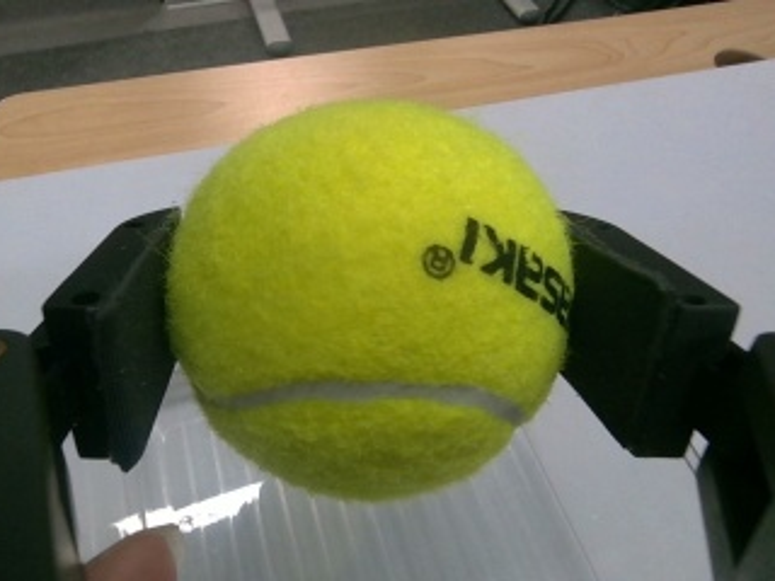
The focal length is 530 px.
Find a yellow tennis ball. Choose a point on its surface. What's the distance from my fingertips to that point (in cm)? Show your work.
Where the fingertips would meet: pixel (350, 268), depth ≈ 10.8 cm
Yellow tennis ball: pixel (371, 274), depth ≈ 7.5 cm
Ahead = object depth - fingertip depth = 7.5 - 10.8 = -3.3 cm
Right of the fingertips ≈ 0.2 cm
Down from the fingertips ≈ 0.2 cm
Distance = √(ahead² + right² + down²) = √((-3.3)² + 0.2² + 0.2²) = 3.3 cm
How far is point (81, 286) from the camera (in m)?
0.080
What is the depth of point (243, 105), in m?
0.353
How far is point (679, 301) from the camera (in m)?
0.075
